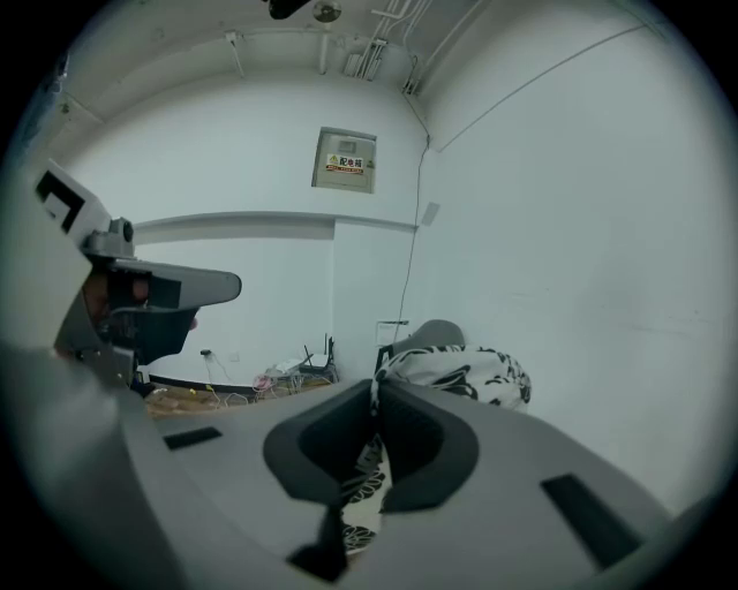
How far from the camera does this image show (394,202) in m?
1.258

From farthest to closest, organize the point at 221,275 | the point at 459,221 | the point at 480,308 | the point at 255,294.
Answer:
the point at 255,294 → the point at 459,221 → the point at 480,308 → the point at 221,275

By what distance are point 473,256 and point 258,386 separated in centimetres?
160.7

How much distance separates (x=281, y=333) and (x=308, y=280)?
471mm

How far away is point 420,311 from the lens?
144.2cm

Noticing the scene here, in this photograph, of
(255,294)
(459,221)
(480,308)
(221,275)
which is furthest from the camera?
(255,294)

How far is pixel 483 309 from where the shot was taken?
853mm

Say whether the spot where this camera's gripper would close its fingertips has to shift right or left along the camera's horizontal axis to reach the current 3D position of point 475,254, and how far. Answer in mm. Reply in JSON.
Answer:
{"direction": "right", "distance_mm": 609}

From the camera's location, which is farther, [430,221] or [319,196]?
[430,221]

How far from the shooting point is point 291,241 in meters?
1.225

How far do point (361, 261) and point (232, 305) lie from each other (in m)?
1.075

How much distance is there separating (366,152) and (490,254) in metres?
1.226

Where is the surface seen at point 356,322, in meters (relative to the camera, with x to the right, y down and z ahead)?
(-0.114, 0.216, 1.329)

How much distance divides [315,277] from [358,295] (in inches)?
14.11

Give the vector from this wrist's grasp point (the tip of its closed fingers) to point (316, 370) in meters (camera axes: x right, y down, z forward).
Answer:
(-0.369, 0.470, 1.002)

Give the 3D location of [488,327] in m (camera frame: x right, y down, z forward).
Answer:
(0.614, 0.178, 0.813)

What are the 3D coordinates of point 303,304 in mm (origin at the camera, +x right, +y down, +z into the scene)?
(-523, 83, 1296)

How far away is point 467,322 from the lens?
0.957 m

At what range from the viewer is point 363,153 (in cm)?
119.6

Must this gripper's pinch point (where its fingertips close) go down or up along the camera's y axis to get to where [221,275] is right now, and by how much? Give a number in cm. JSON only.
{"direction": "up", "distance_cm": 6.8}

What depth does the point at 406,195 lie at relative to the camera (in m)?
1.275

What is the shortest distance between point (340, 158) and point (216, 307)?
5.016 ft

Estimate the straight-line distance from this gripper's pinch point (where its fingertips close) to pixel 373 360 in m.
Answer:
1.386

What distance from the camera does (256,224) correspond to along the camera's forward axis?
3.741 ft

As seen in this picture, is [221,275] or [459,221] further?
[459,221]

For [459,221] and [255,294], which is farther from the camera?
[255,294]

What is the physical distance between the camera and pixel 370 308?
4.427 ft
